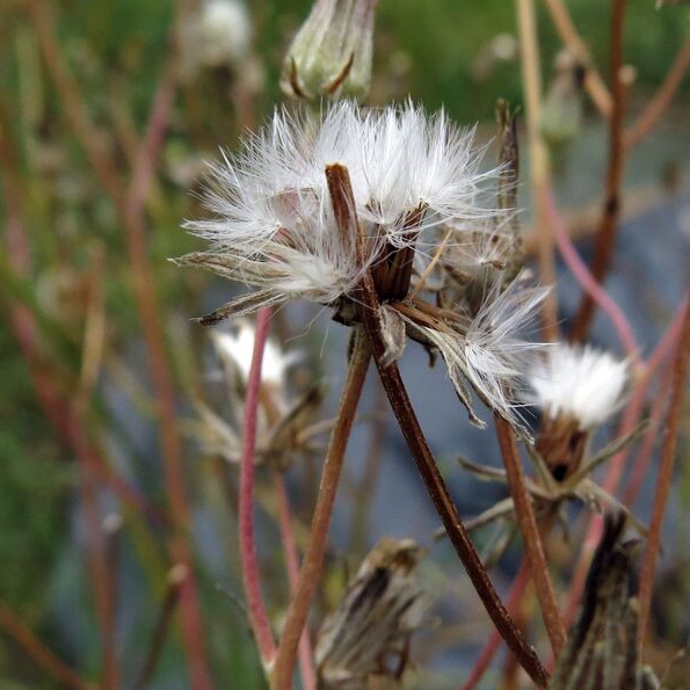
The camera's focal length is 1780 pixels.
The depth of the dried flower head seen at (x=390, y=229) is 94 mm.
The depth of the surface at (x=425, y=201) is 96 mm.
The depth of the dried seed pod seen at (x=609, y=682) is 91 mm.
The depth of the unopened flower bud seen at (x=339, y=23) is 111 mm.
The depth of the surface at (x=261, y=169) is 100 mm.
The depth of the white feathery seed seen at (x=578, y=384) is 112 mm.
